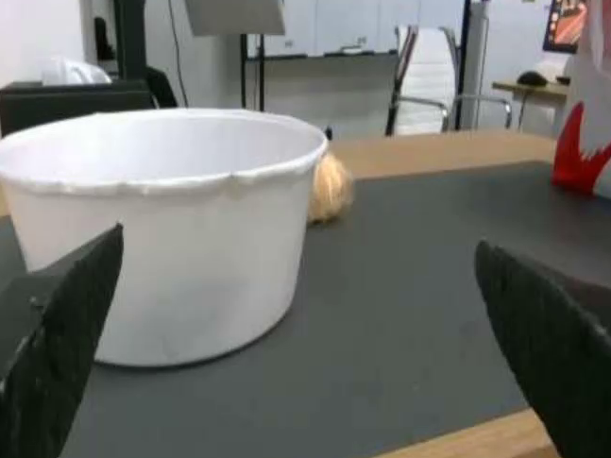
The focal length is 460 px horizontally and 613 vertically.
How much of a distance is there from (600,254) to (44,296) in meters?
0.492

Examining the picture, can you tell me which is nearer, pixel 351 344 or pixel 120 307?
pixel 120 307

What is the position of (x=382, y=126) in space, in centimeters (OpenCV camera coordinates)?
(56.6, -57.2, 350.6)

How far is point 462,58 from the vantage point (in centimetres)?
343.9

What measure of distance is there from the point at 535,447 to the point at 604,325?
7.02 inches

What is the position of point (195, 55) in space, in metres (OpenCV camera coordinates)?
(-0.688, -0.813, 2.838)

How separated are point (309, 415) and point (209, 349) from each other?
0.223 ft

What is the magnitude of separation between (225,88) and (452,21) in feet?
5.361

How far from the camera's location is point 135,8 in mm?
840

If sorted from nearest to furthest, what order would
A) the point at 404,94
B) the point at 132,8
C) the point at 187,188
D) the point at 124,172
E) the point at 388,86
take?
the point at 187,188 < the point at 124,172 < the point at 132,8 < the point at 404,94 < the point at 388,86

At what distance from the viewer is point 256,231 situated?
259 mm

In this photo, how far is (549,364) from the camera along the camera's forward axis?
100mm

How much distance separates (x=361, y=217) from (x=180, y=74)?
2.560m

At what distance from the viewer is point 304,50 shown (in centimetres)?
291.2

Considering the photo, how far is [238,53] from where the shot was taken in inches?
115.54

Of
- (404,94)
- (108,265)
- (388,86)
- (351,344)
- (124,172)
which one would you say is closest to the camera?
(108,265)

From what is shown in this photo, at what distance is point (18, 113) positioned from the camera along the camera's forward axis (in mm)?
575

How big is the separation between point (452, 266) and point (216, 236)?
0.245 m

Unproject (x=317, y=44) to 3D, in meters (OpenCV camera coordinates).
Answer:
(0.069, -0.869, 2.944)

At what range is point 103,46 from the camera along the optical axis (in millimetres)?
1818

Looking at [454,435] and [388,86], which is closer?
[454,435]

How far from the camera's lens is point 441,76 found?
2.822 meters

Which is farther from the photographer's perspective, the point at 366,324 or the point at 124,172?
the point at 124,172
